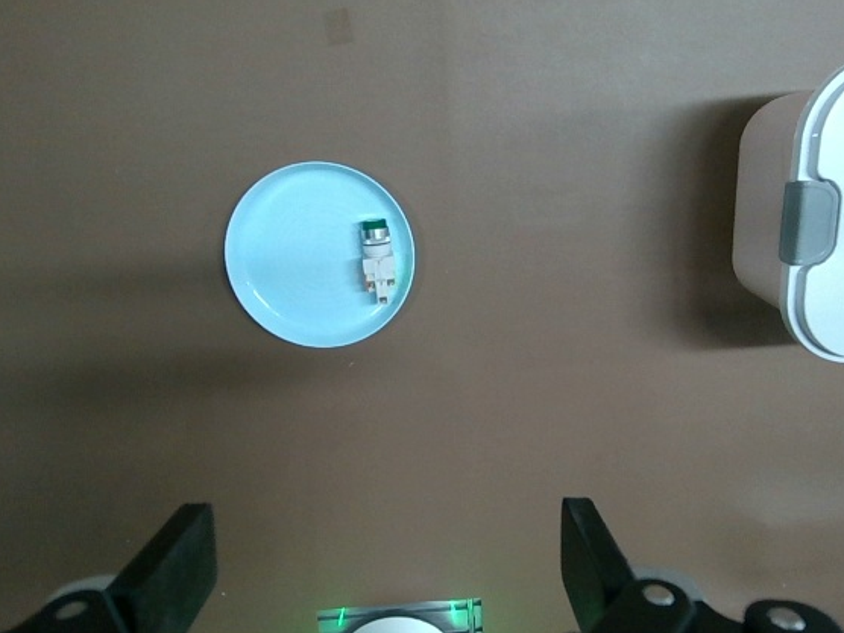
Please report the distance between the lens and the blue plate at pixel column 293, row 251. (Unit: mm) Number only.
584
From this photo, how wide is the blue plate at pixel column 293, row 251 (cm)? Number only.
18.4
